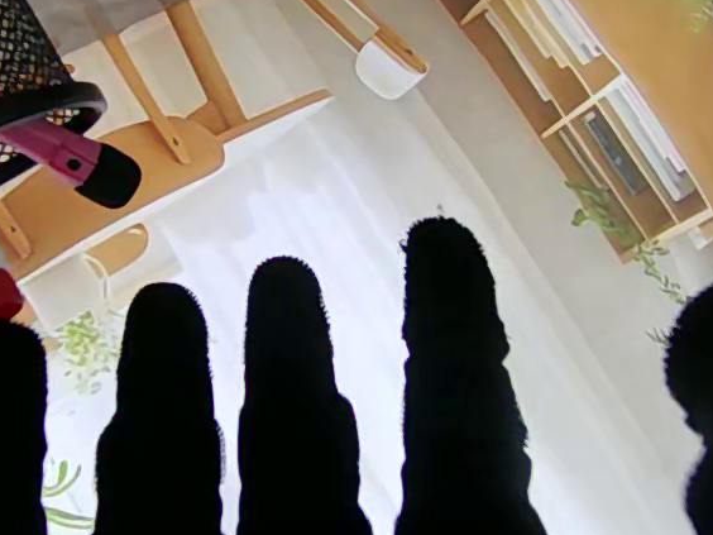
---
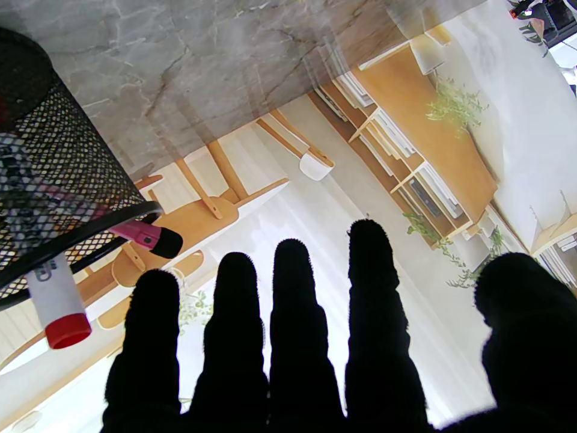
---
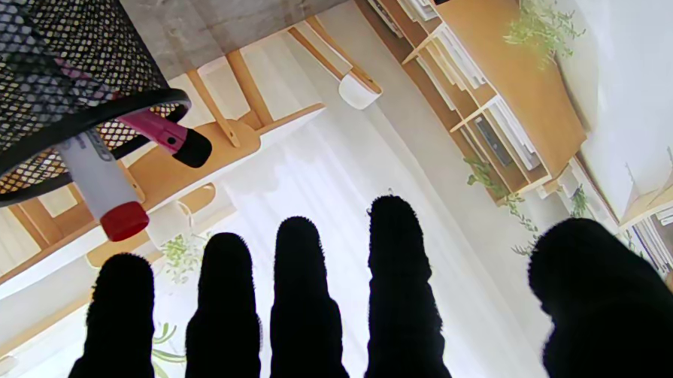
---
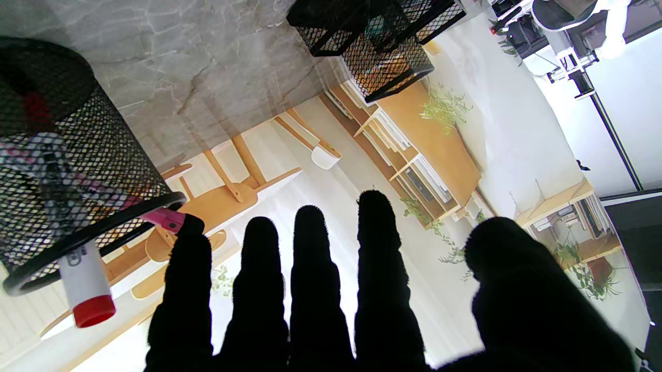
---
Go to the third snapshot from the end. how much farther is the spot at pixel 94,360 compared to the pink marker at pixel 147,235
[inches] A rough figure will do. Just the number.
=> 8
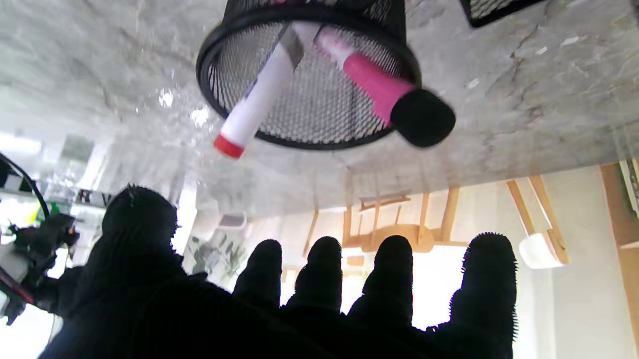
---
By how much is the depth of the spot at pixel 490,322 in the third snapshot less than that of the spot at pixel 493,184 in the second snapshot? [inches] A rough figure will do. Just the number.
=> 5
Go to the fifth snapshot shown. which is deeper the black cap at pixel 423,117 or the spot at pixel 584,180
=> spot at pixel 584,180
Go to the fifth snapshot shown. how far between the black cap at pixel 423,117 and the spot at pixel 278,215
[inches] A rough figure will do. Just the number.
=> 34
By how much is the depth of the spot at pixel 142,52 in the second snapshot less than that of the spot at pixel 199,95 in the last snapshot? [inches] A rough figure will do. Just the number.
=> 3
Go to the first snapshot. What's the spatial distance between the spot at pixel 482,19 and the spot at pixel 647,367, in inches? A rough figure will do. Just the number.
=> 12
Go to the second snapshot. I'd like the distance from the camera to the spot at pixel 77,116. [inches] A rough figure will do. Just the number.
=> 7
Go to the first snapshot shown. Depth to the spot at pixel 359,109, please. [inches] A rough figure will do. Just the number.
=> 20
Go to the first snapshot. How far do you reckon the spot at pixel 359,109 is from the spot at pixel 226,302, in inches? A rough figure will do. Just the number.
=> 7
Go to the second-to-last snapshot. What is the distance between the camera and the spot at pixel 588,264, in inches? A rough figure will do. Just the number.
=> 31
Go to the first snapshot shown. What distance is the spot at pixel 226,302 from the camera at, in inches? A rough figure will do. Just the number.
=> 18
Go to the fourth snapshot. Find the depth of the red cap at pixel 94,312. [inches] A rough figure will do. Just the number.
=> 4
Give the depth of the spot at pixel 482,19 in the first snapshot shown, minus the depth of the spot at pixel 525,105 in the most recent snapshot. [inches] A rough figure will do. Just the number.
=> 12
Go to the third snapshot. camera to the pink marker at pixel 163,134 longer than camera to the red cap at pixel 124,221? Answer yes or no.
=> Yes
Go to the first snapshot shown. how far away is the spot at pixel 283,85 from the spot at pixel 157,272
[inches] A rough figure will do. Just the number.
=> 6
